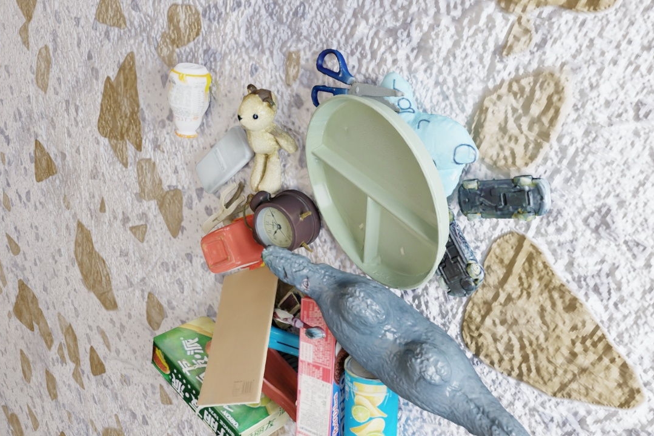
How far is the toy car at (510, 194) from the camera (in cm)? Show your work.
Endpoints: (458, 202), (550, 196)
Actual span ≈ 9.0 cm
Apparent span = √((550 - 458)² + (202 - 196)²) = 92 px
Focal length ≈ 560 px
Depth = focal length · actual span / apparent span = 560 · 9.0 / 92 = 54.8 cm
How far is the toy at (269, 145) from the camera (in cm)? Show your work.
Endpoints: (252, 84), (272, 194)
Actual span ≈ 15.2 cm
Apparent span = √((272 - 252)² + (194 - 84)²) = 112 px
Depth = focal length · actual span / apparent span = 560 · 15.2 / 112 = 76.0 cm
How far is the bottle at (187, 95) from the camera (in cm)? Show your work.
Endpoints: (191, 63), (187, 137)
Actual span ≈ 11.4 cm
Apparent span = √((191 - 187)² + (137 - 63)²) = 74 px
Depth = focal length · actual span / apparent span = 560 · 11.4 / 74 = 86.3 cm
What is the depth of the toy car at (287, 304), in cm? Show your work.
Endpoints: (290, 286), (285, 330)
Actual span ≈ 6.6 cm
Apparent span = √((290 - 285)² + (330 - 286)²) = 44 px
Depth = focal length · actual span / apparent span = 560 · 6.6 / 44 = 84.0 cm
